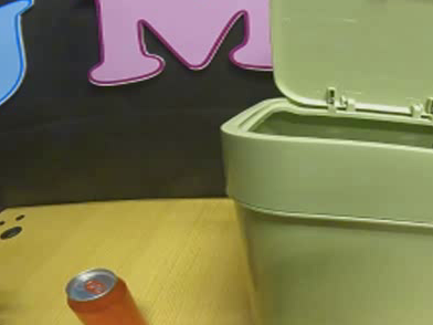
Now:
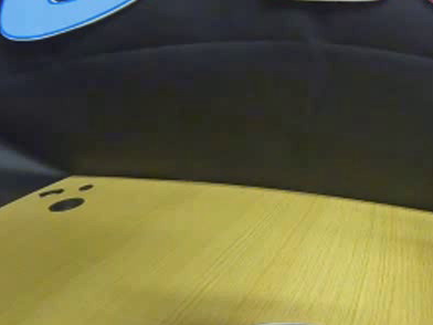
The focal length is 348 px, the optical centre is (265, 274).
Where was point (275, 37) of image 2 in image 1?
[107, 111]
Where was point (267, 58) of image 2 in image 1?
[107, 123]
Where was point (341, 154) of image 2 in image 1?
[171, 170]
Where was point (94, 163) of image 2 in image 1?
[19, 197]
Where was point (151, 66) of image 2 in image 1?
[41, 136]
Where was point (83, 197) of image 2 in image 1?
[20, 225]
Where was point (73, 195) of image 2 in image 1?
[13, 224]
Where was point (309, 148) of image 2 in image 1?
[150, 170]
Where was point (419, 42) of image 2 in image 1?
[191, 96]
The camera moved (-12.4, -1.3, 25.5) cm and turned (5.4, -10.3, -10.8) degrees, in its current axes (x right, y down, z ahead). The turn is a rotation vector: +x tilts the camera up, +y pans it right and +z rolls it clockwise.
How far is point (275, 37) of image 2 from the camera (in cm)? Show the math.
In image 1: (107, 111)
Lens distortion: too large to triangulate
Depth ≈ 28.6 cm
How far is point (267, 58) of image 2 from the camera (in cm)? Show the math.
In image 1: (107, 123)
Lens distortion: too large to triangulate
Depth ≈ 31.2 cm
